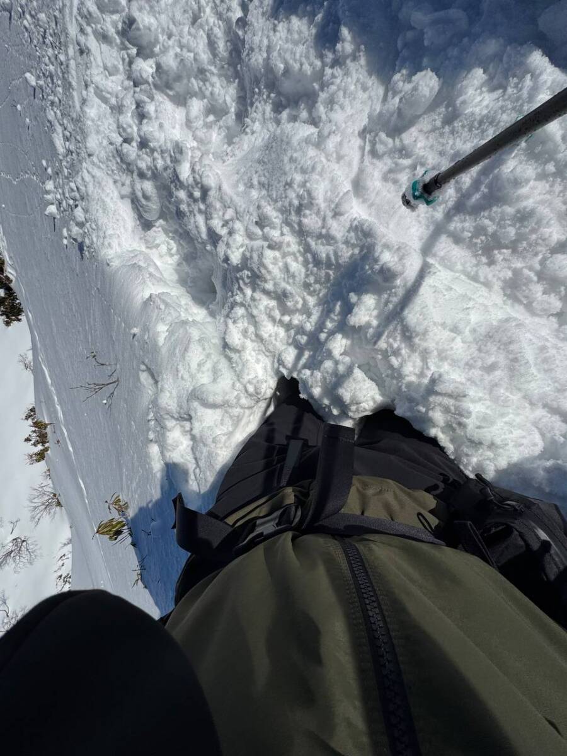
End to end, the backpack buckle spans about 82 millimetres.
